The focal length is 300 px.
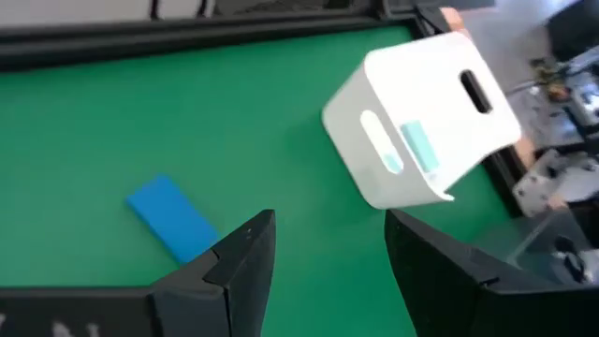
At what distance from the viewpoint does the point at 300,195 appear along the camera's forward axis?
0.262 metres

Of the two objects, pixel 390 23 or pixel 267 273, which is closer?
pixel 267 273

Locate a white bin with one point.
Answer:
(422, 122)

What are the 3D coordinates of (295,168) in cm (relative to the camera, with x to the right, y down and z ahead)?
(-0.6, -0.2, 26.6)

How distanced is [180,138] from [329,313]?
0.180 m

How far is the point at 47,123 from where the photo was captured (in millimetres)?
191

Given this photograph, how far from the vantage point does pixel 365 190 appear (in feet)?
0.942

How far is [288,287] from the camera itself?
0.232 m

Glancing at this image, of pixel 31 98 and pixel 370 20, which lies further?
pixel 370 20

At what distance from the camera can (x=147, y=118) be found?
0.725 ft

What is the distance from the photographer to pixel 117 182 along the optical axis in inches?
7.86

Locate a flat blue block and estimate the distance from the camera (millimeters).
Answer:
(173,217), 196 millimeters

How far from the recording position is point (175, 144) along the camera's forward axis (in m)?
0.225

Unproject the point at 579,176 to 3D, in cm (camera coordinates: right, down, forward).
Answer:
(39.8, 0.7, 42.9)

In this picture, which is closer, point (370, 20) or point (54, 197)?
point (54, 197)

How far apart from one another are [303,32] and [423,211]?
0.750ft

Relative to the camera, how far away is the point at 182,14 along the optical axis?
0.806 feet

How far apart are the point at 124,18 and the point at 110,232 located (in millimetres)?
157

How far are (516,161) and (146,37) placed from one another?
1.537ft
